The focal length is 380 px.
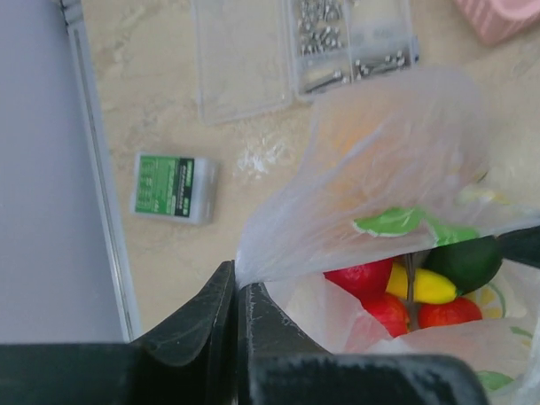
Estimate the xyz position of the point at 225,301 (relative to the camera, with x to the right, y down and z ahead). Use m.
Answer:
(-0.012, 0.026, 0.100)

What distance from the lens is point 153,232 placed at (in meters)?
0.534

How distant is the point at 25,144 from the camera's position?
1.684 ft

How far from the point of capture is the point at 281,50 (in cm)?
49.6

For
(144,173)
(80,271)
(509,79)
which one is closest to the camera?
(509,79)

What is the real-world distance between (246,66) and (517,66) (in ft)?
1.040

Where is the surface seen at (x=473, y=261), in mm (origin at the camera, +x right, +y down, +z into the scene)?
(180, 53, 340)

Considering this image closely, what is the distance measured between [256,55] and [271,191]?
0.183 meters

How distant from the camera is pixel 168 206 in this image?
0.481m

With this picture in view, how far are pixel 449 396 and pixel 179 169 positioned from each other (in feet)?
1.543

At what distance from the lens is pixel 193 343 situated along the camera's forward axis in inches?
2.83

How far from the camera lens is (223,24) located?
521 millimetres

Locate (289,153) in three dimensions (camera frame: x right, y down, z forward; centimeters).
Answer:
(2.4, -6.2, 48.6)

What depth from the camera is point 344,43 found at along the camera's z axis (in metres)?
0.467

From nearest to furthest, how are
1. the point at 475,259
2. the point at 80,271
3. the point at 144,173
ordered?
the point at 475,259 → the point at 144,173 → the point at 80,271

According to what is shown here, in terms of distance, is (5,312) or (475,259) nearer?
(475,259)

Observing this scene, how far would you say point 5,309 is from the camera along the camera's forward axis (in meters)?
0.431

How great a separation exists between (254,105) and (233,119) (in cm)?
3.3

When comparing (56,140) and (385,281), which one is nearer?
(385,281)

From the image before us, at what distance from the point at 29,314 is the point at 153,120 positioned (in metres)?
0.300

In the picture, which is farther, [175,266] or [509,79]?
[175,266]

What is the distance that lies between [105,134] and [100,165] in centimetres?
5.1

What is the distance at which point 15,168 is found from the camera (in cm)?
49.0
